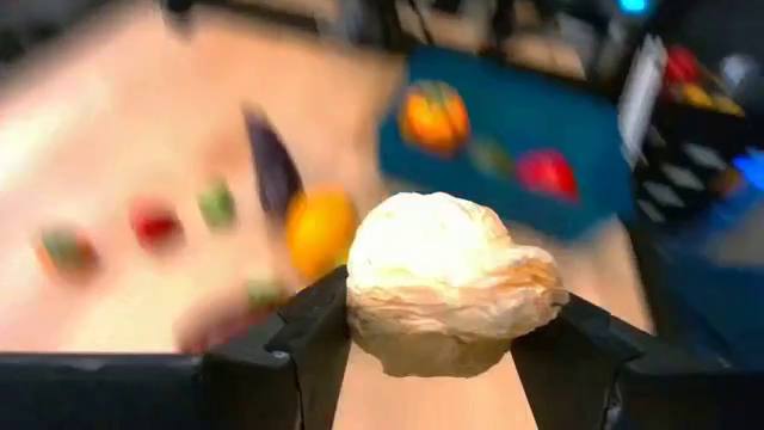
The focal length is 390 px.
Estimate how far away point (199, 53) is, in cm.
54.1
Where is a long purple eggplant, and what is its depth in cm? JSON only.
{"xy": [279, 183], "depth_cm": 35.4}
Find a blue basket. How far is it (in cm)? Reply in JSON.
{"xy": [531, 114], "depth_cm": 52.8}
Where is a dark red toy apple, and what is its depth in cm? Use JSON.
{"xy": [544, 172], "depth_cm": 43.3}
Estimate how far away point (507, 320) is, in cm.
7.8
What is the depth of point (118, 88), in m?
0.466
